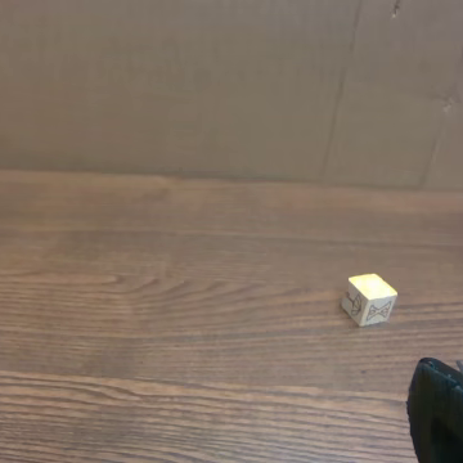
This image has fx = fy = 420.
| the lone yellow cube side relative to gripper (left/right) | Right |
